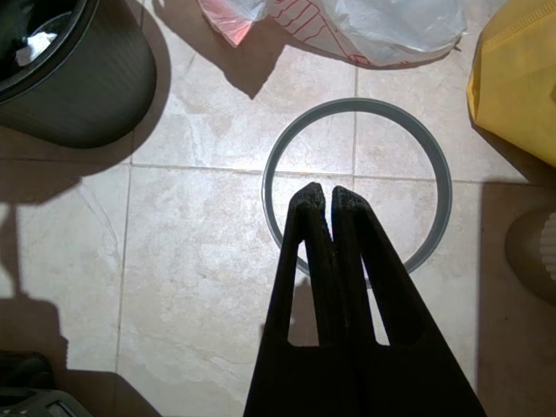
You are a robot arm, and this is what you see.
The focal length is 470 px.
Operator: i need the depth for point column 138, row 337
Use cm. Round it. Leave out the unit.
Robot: 62
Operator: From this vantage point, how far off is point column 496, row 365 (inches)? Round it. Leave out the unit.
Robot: 24
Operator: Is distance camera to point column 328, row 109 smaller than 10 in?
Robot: No.
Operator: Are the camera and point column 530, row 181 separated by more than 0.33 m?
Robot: Yes.
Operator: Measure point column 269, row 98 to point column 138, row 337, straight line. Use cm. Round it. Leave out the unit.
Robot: 37
